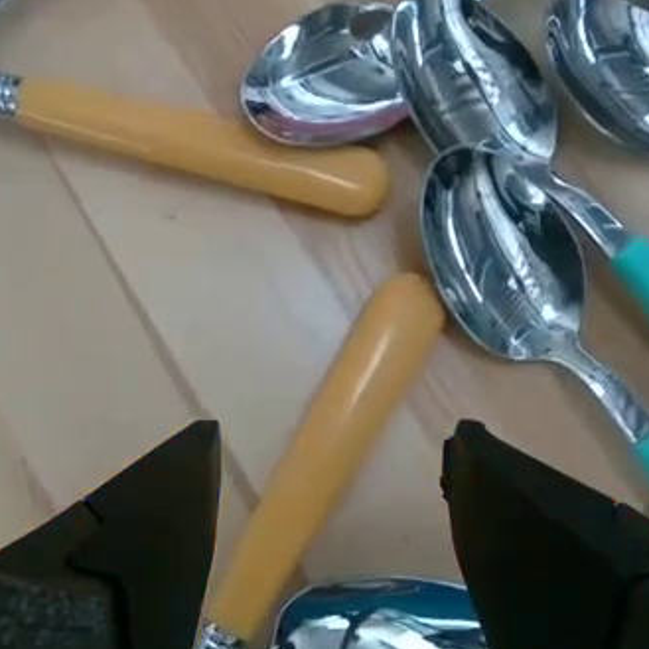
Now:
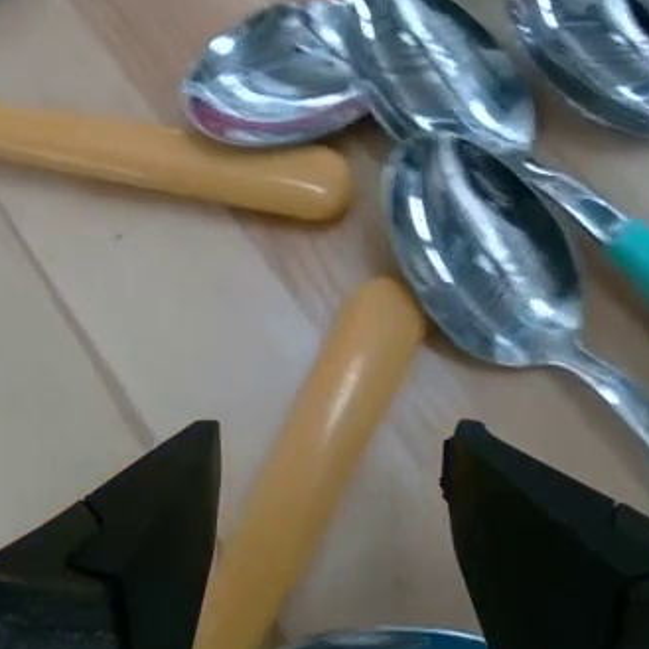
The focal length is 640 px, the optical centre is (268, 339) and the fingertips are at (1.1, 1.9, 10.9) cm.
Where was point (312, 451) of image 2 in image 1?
[338, 421]
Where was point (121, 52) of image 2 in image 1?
[182, 41]
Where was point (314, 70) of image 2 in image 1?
[366, 75]
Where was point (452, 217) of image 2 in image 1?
[478, 226]
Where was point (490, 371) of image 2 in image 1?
[497, 362]
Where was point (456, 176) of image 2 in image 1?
[485, 188]
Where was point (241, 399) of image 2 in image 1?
[275, 373]
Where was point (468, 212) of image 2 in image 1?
[492, 219]
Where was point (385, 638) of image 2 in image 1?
[390, 583]
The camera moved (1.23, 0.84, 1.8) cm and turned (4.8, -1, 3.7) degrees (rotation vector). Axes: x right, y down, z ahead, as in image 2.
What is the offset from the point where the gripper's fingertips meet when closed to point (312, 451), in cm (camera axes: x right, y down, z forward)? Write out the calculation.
In image 1: (338, 421)
Lens distortion: small
Without the rotation = (338, 421) rotated by (-4.8, 1, -3.7) degrees = (357, 471)
Disparity in x = 357 - 312 = 45 px
Pixels from centre = 357 - 268 = 89 px
Depth = (focal length · move right - pixels from centre · move ahead) / disparity = (640 · 1.23 - 89 · 1.8) / 45 = (787.2 - 160.2) / 45 = 627 / 45 = 13.9 cm
Right of the camera = (x - centre x) · depth / focal length = (312 - 268) · 13.9 / 640 = 1.0 cm
Down from the camera = (y - centre y) · depth / focal length = (451 - 339) · 13.9 / 640 = 2.4 cm
From the fingertips = (right, down, depth) - fingertips = (1.0, 2.4, 13.9) - (1.1, 1.9, 10.9) = (-0.1, 0.5, 3.0) cm
Between the fingers? no
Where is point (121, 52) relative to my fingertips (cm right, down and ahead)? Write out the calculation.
In image 1: (182, 41)
Lens distortion: small
Without the rotation = (182, 41) rotated by (-4.8, 1, -3.7) degrees = (179, 110)
Disparity in x = 179 - 121 = 58 px
Pixels from centre = 179 - 268 = -89 px
Depth = (focal length · move right - pixels from centre · move ahead) / disparity = (640 · 1.23 - (-89) · 1.8) / 58 = (787.2 - (-160.2)) / 58 = 947.4 / 58 = 16.3 cm
Right of the camera = (x - centre x) · depth / focal length = (121 - 268) · 16.3 / 640 = -3.7 cm
Down from the camera = (y - centre y) · depth / focal length = (52 - 339) · 16.3 / 640 = -7.3 cm
From the fingertips = (right, down, depth) - fingertips = (-3.7, -7.3, 16.3) - (1.1, 1.9, 10.9) = (-4.8, -9.2, 5.4) cm
Between the fingers? no
